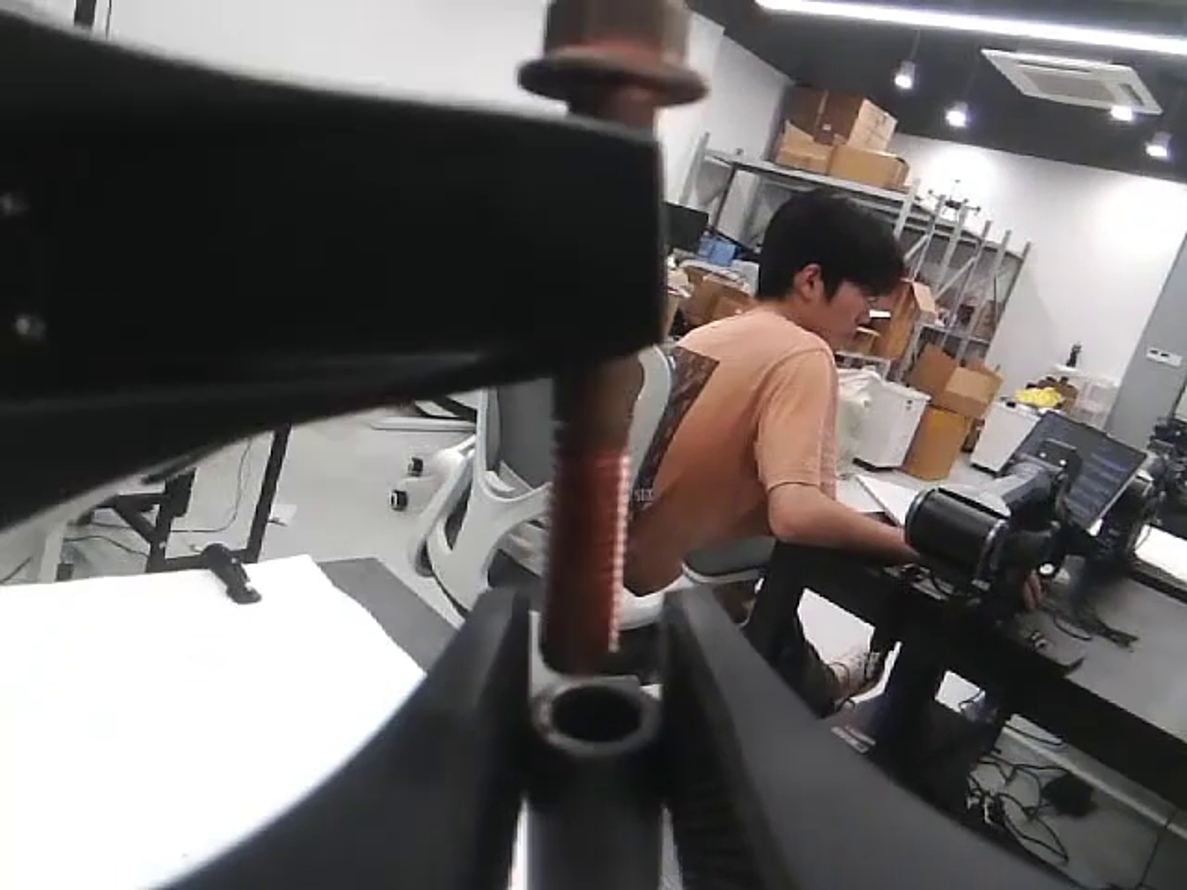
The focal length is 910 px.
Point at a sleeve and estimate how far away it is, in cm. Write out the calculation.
Pixel: (798, 403)
Edges: (758, 418), (834, 422)
Span in pixels = √((834 - 758)² + (422 - 418)²) = 76 px
Physical span ≈ 11.6 cm
Depth = focal length · physical span / span in pixels = 910 · 11.6 / 76 = 138.9 cm
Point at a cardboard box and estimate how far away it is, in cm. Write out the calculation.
Pixel: (876, 167)
Edges: (832, 159), (907, 175)
Span in pixels = √((907 - 832)² + (175 - 159)²) = 77 px
Physical span ≈ 51.4 cm
Depth = focal length · physical span / span in pixels = 910 · 51.4 / 77 = 607.5 cm
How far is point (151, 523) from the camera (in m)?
2.136
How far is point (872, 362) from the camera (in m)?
5.583
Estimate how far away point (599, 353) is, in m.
0.089
